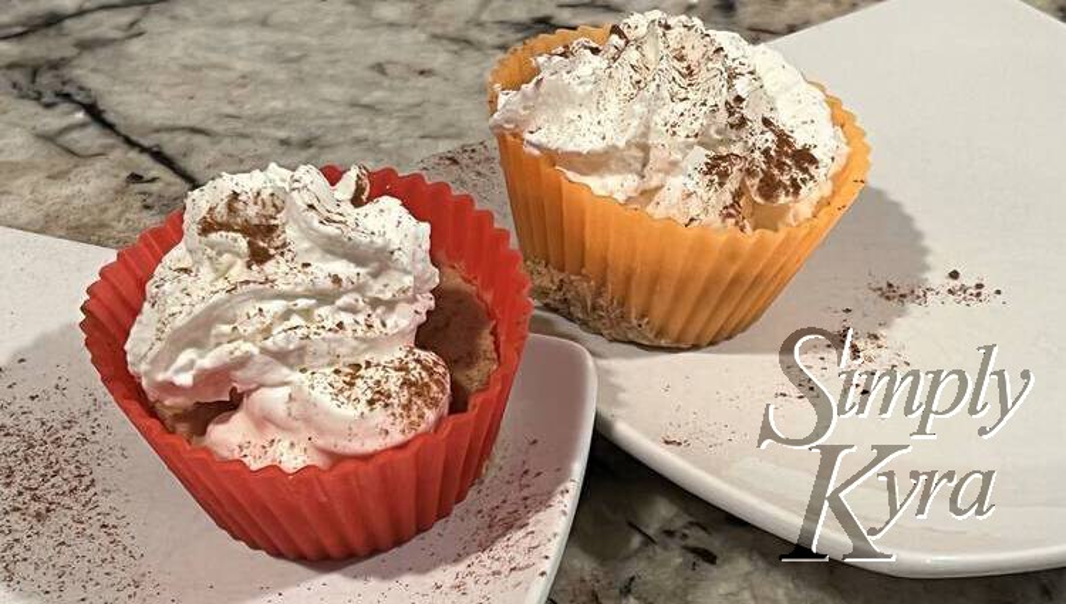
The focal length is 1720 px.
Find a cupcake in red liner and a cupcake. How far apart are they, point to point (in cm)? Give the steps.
Cupcake in red liner: pixel (350, 482), depth ≈ 26.3 cm
Cupcake: pixel (317, 353), depth ≈ 26.4 cm
Difference in the image plane ≈ 2.0 cm
Depth difference = 26.4 - 26.3 = 0.1 cm
Total distance = √(difference in the image plane² + depth difference²) = √(2.0² + 0.1²) = 2.0 cm
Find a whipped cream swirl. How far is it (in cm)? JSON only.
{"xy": [681, 122], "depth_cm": 30.4}
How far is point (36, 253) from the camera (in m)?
0.33
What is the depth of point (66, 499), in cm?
28.9
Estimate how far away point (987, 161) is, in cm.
36.5
